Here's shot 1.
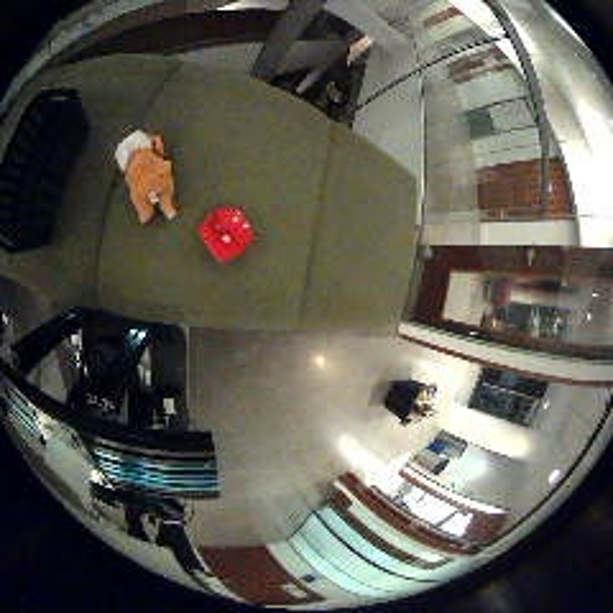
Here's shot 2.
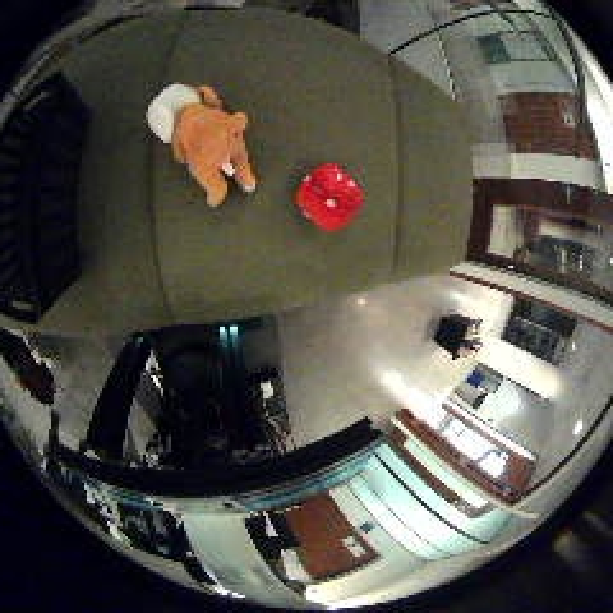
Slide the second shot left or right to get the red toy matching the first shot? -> left
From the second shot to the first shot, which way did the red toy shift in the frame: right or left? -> left
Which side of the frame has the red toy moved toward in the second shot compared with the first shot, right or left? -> right
